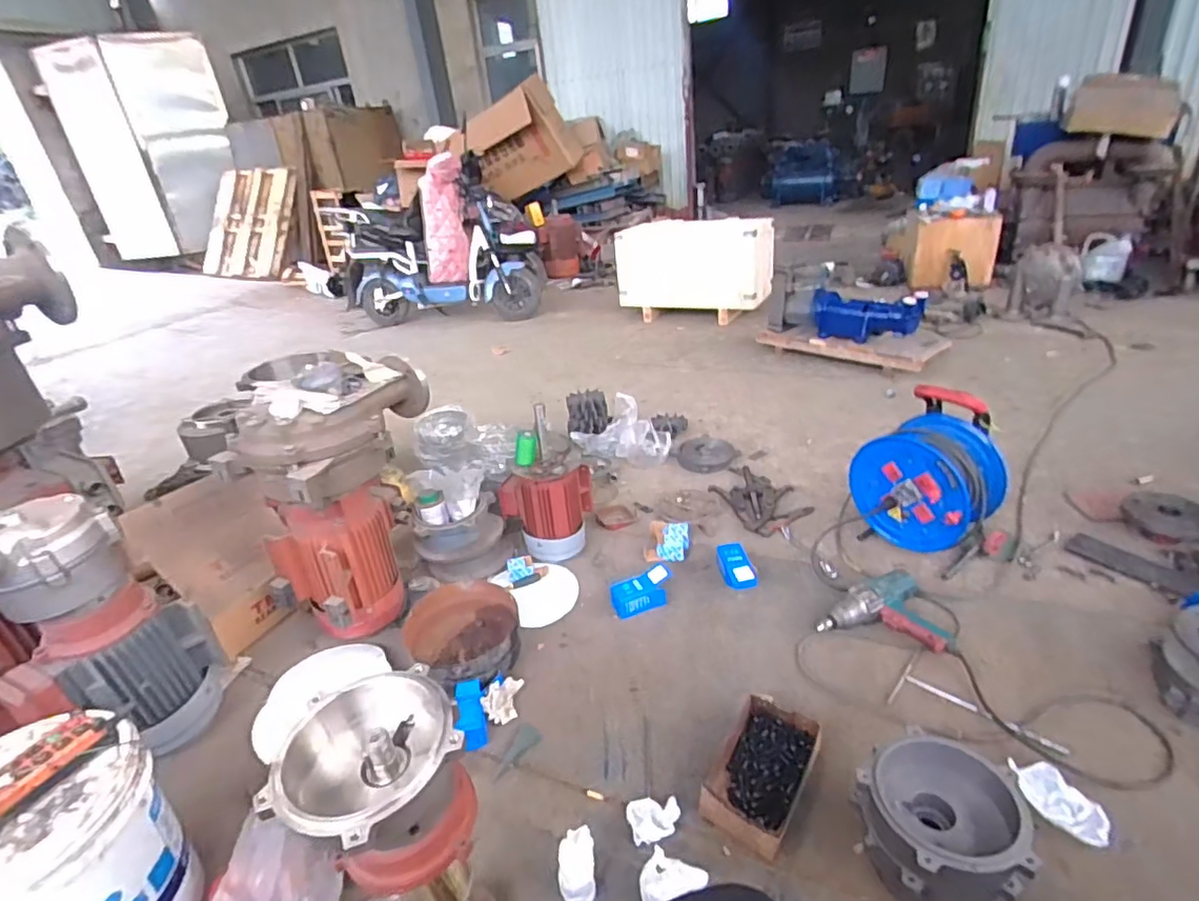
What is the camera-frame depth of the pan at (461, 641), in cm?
134.4
